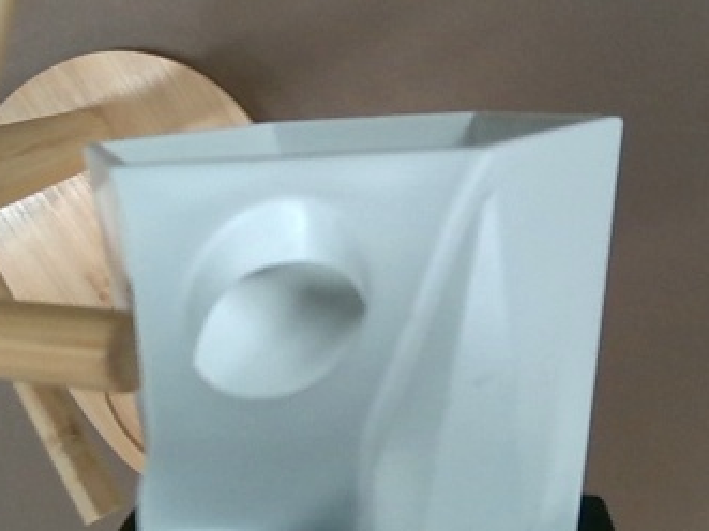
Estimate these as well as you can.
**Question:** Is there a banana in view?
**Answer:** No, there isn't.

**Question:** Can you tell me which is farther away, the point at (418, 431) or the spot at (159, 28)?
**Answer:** spot at (159, 28)

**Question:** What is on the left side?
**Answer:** A wooden rack with pegs

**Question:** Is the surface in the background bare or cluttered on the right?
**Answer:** Mostly bare

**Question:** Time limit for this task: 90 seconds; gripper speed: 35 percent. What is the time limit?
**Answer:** The time limit is 90 seconds.

